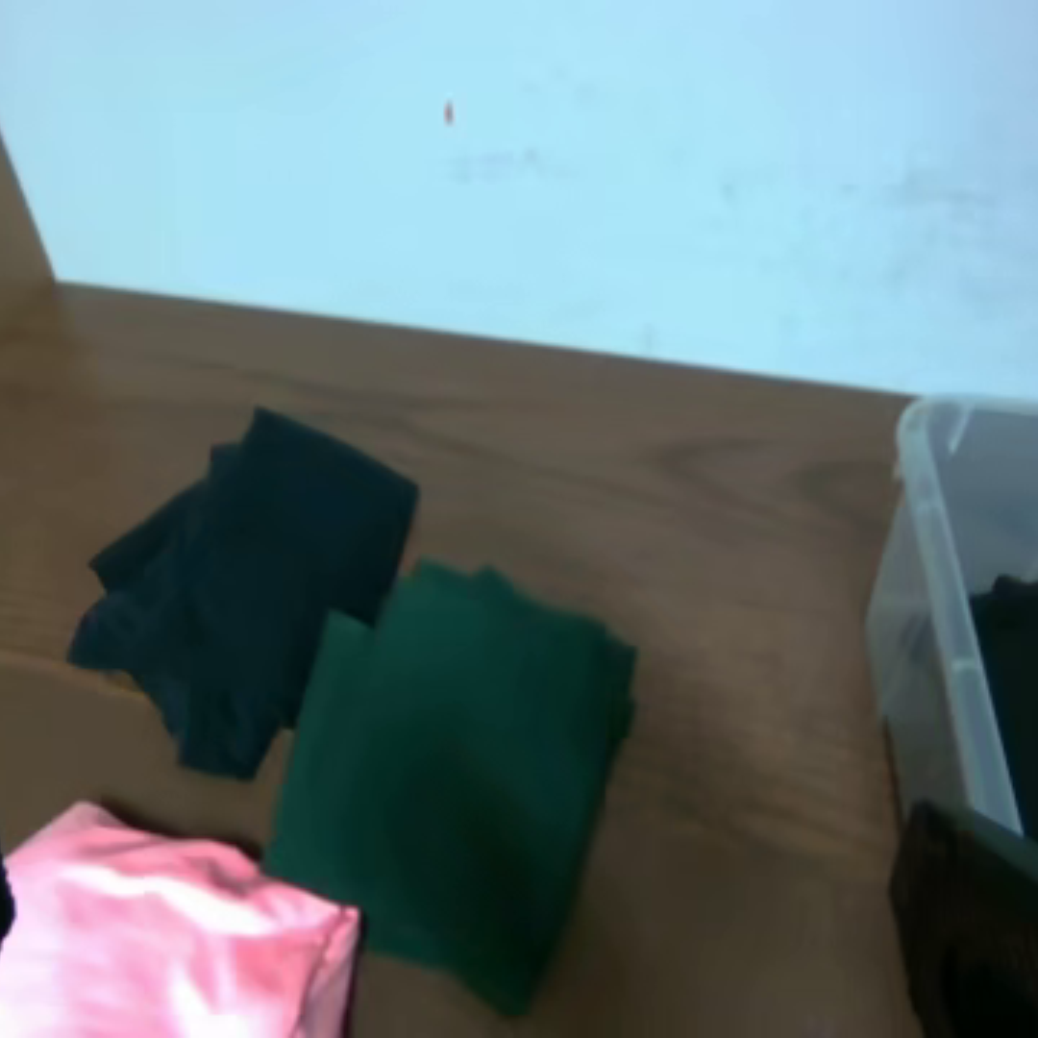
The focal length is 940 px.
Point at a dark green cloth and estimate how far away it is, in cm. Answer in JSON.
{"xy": [468, 702], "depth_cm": 40.0}
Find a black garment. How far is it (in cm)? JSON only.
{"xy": [263, 549], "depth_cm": 51.1}
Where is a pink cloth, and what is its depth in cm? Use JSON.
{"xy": [162, 947], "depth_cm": 36.3}
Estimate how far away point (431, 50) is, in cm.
56.0
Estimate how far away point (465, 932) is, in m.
0.374
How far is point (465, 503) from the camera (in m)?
0.581
